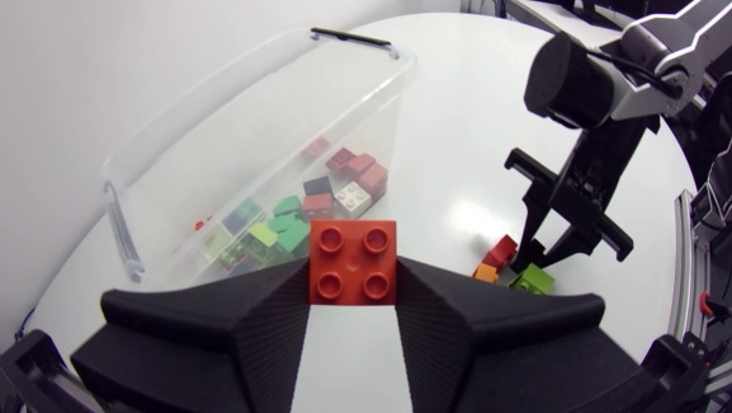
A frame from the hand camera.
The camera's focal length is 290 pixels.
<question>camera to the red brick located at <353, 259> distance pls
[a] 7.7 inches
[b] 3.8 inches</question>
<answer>b</answer>
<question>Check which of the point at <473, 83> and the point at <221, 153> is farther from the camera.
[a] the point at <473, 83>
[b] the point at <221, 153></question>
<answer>a</answer>
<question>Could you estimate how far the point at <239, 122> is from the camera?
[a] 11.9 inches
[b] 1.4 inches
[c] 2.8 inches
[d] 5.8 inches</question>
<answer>a</answer>
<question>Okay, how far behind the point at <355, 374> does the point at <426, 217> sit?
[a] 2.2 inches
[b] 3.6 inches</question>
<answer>b</answer>
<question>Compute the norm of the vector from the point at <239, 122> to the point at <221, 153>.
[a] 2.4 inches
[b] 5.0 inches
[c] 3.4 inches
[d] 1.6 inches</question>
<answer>d</answer>
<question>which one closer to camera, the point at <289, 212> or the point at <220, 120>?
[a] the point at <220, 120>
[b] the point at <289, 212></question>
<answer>b</answer>
